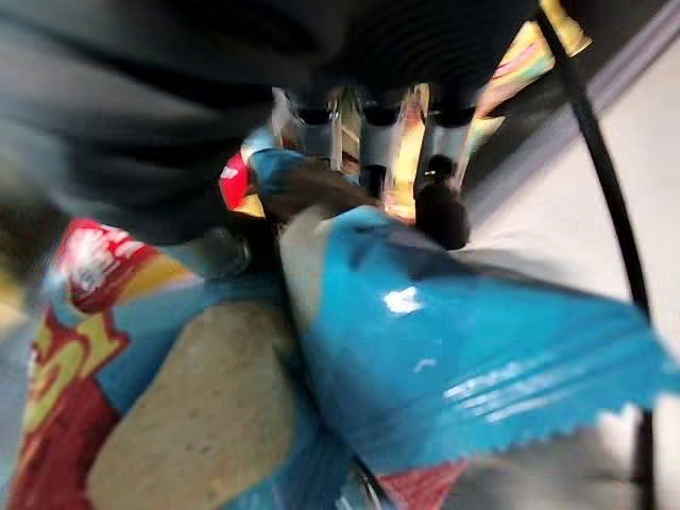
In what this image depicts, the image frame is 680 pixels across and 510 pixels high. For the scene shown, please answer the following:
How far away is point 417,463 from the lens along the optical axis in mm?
66

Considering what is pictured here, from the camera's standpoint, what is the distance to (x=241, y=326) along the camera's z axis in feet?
0.255

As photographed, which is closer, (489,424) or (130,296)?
(489,424)

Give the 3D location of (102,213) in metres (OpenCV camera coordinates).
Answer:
(-0.040, -0.011, 0.062)

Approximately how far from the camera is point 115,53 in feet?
0.135

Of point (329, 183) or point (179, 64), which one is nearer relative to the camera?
point (179, 64)

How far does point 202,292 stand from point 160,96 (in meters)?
0.050

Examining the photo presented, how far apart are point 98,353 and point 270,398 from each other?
0.143ft

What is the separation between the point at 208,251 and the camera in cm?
8.1

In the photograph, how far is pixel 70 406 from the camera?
7.1 centimetres

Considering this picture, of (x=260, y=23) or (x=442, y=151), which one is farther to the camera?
(x=442, y=151)

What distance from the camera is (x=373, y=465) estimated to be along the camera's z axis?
0.237ft

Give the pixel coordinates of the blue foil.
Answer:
[456,372]

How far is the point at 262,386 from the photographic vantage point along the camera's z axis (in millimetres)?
70

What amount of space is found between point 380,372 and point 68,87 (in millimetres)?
66

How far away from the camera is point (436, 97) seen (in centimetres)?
10.3

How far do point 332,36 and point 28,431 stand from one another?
9.9 cm

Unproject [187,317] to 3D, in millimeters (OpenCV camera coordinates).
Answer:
(-33, 11, 81)
